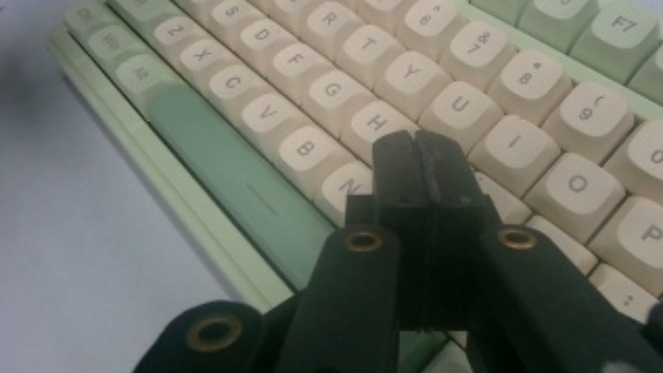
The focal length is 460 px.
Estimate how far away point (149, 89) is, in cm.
15.0
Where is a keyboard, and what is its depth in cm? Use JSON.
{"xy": [293, 38], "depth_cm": 15.3}
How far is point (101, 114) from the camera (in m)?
0.16
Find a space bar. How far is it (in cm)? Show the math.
Location: (287, 229)
Opposite edges: (218, 201), (263, 157)
Apparent span = √((263 - 218)² + (201 - 157)²) = 63 px
True span ≈ 1.7 cm
Depth = focal length · true span / apparent span = 460 · 1.7 / 63 = 12.4 cm
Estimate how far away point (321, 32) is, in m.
0.15
